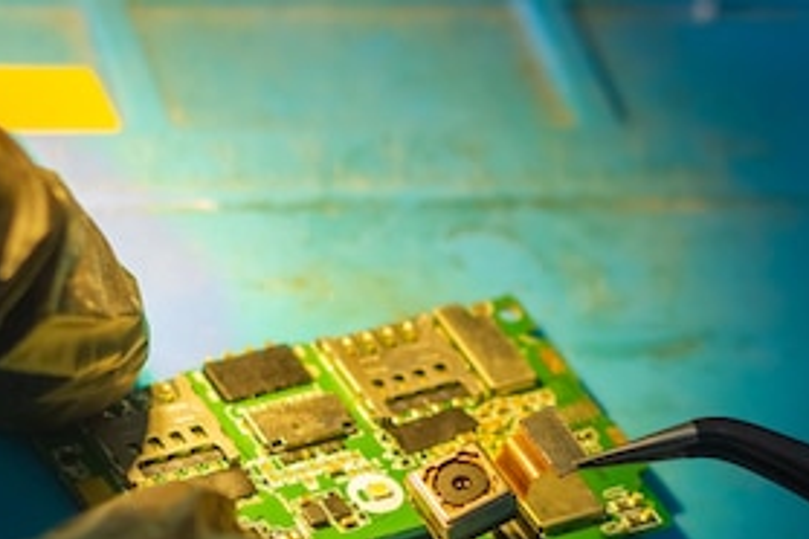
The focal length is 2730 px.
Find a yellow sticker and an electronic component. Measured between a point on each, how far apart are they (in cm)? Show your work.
Yellow sticker: at (42, 99), depth: about 34.1 cm
Electronic component: at (387, 479), depth: about 29.8 cm
Gap across the image: about 6.4 cm
Depth gap = 34.1 - 29.8 = 4.3 cm
Total distance = sqrt(gap across the image^2 + depth gap^2) = sqrt(6.4^2 + 4.3^2) = 7.7 cm
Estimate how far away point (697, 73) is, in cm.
36.5
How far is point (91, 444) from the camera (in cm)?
29.4
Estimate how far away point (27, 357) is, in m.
0.283
